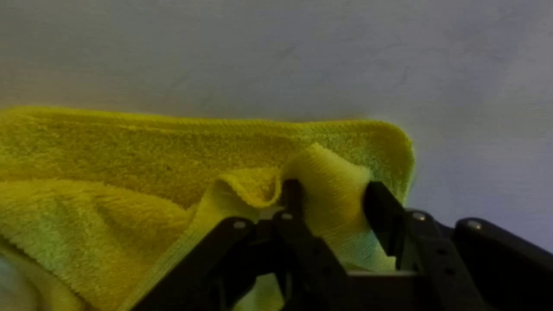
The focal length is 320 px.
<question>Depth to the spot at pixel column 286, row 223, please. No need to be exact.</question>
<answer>12 centimeters or so.</answer>
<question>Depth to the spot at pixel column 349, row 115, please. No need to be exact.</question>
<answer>16 centimeters or so.</answer>
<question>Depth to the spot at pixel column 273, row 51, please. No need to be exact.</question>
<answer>15 centimeters or so.</answer>
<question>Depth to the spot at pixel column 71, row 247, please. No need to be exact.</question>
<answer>17 centimeters or so.</answer>
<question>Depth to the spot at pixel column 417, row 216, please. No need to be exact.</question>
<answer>13 centimeters or so.</answer>
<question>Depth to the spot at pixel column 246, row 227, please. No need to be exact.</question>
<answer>12 centimeters or so.</answer>
